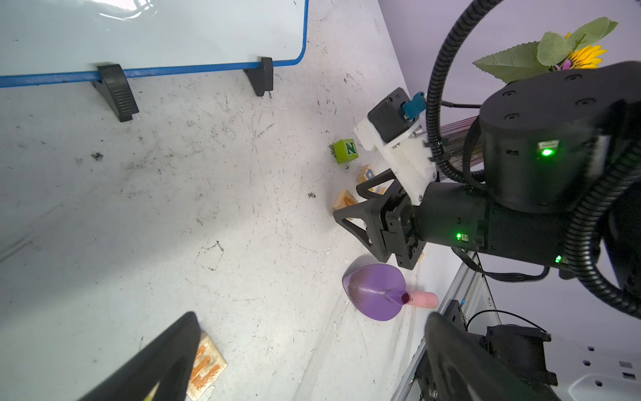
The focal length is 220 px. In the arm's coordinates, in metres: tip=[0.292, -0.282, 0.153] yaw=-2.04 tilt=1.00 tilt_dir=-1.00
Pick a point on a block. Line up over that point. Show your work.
Block: at (346, 152)
Where the gripper would land: (218, 304)
Error right in the picture ≈ 0.149 m
Error up in the picture ≈ 0.186 m
Picture right, in the arm's axes = (cos(yaw), sin(yaw)) = (cos(-2.04), sin(-2.04)) = (-0.452, -0.892)
Picture up, in the arm's axes = (-sin(yaw), cos(yaw)) = (0.892, -0.452)
Move = error right × picture right + error up × picture up = 0.149 × (-0.452, -0.892) + 0.186 × (0.892, -0.452) = (0.099, -0.217) m
Target = tip + move = (0.292, -0.282) + (0.099, -0.217) = (0.391, -0.499) m
Length of the move = √(0.099² + (-0.217)²) = 0.239 m
Lined up before the move (within 0.02 m)? 0.239 ≥ 0.02, so no
